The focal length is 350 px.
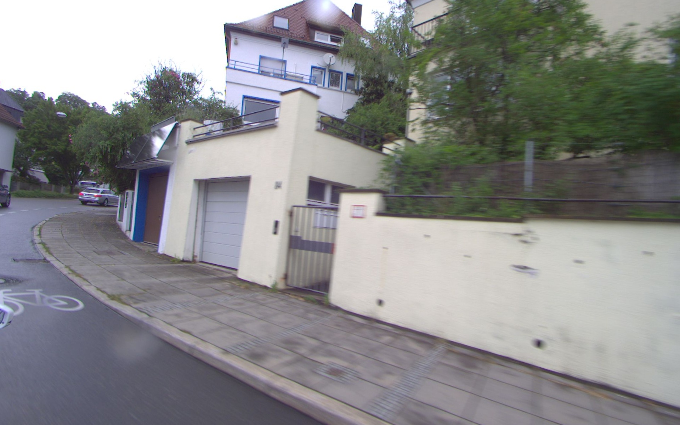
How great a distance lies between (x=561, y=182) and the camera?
4477mm

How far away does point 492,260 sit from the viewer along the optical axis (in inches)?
177

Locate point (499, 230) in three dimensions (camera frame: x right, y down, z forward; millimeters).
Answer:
(2029, 106, 4499)

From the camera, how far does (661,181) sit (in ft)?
13.5

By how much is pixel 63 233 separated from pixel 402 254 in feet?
38.1

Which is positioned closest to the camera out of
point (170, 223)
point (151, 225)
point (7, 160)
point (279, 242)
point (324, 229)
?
point (279, 242)

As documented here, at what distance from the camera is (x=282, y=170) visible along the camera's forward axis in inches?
266

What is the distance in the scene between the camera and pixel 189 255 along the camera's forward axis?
880 centimetres

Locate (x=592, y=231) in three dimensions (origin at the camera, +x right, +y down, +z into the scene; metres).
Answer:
(2.87, 0.11, 4.00)

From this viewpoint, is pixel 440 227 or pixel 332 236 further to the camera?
pixel 332 236

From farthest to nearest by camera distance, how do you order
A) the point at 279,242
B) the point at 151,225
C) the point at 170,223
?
the point at 151,225, the point at 170,223, the point at 279,242

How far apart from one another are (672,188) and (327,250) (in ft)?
15.1

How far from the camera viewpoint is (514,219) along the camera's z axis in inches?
183

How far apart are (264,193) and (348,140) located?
221cm

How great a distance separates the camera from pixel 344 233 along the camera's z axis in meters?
5.71

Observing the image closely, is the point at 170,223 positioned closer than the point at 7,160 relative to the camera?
Yes

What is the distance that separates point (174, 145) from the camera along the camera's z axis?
963 cm

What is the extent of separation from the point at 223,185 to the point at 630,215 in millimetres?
7840

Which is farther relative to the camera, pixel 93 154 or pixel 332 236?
pixel 93 154

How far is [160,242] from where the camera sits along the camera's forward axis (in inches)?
376

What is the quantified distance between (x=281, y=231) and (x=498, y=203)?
3.72 meters

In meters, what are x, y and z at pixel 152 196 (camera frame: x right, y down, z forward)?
(-6.18, -0.81, 11.44)

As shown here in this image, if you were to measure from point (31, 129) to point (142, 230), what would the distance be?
3827 cm
